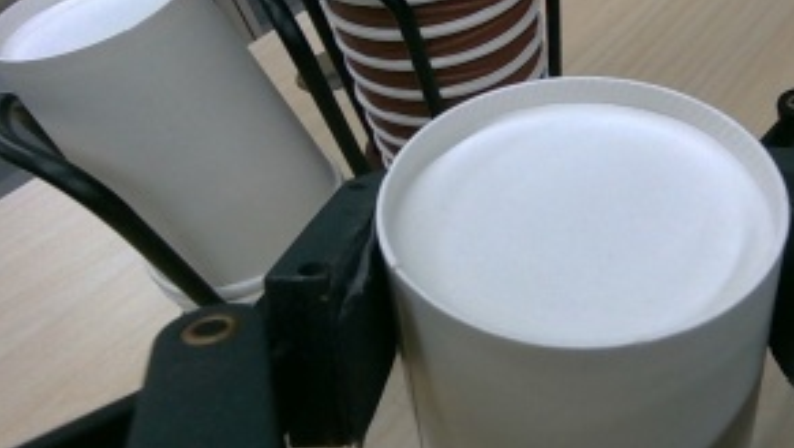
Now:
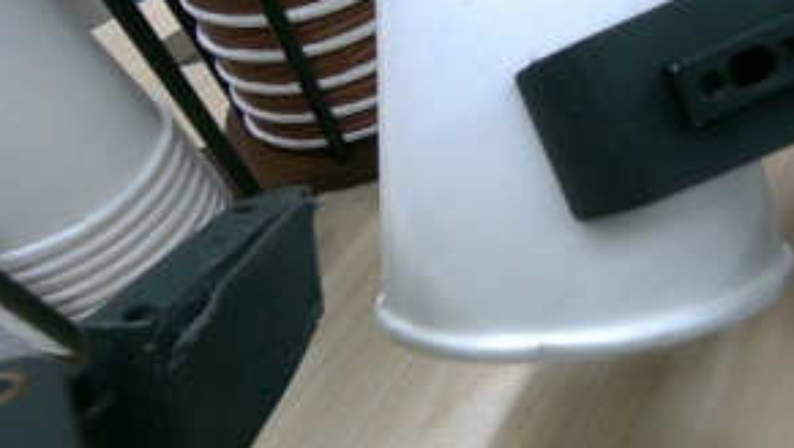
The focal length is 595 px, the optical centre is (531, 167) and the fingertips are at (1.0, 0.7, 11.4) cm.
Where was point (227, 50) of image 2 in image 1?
[370, 83]
